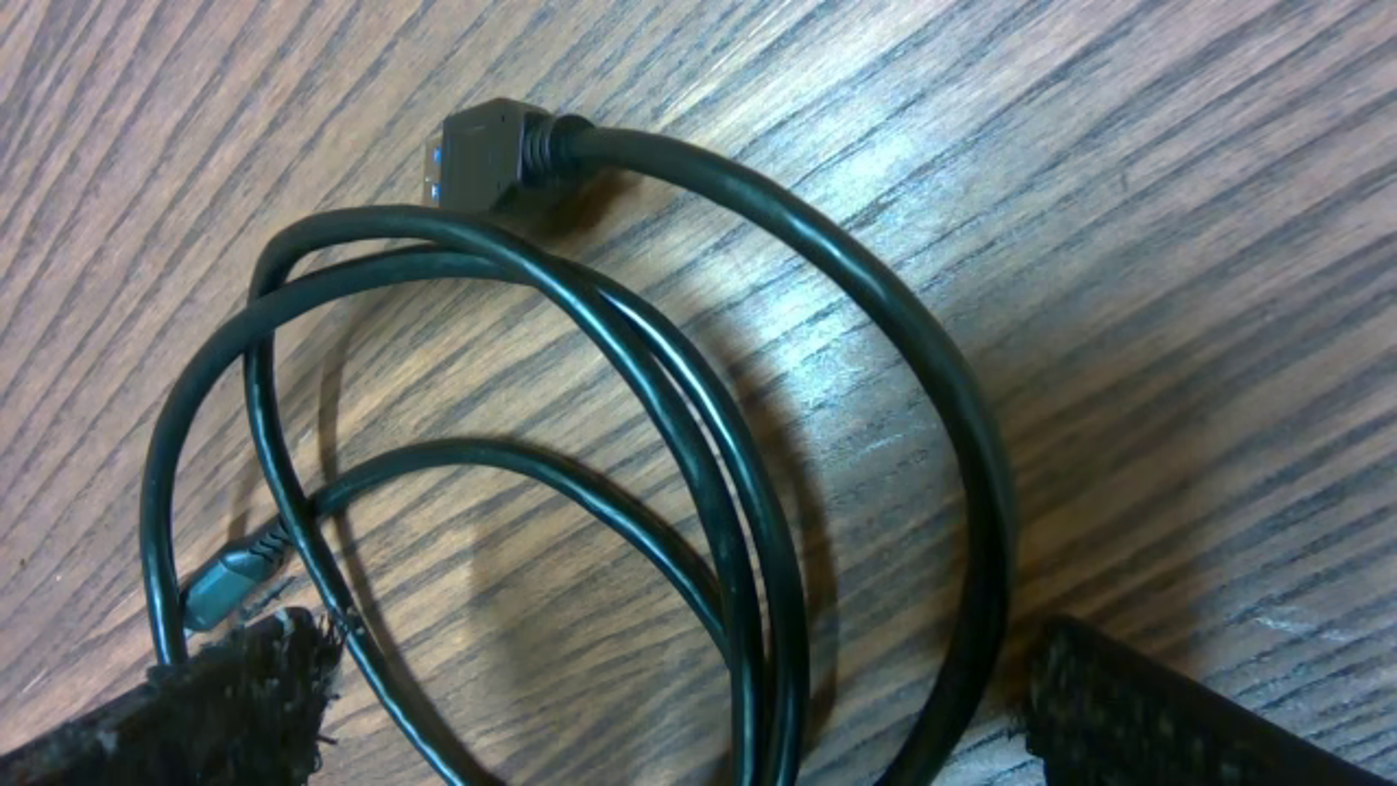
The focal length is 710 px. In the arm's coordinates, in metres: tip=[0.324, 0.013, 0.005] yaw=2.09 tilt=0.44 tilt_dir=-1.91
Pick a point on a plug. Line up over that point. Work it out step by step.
Plug: at (503, 171)
Going straight down, the gripper lands at: (707, 627)
Offset right in the image ≈ -0.032 m
Offset up in the image ≈ 0.067 m
Image right, in the arm's axes = (cos(yaw), sin(yaw)) = (cos(2.09), sin(2.09)) = (-0.496, 0.868)
Image up, in the arm's axes = (-sin(yaw), cos(yaw)) = (-0.868, -0.496)
Move = offset right · image right + offset up · image up = -0.032 · (-0.496, 0.868) + 0.067 · (-0.868, -0.496) = (-0.042, -0.061) m
New position = tip + move = (0.324, 0.013) + (-0.042, -0.061) = (0.282, -0.048) m
Distance to move = √((-0.042)² + (-0.061)²) = 0.074 m
Lined up before the move (within 0.02 m)? 0.074 ≥ 0.02, so no
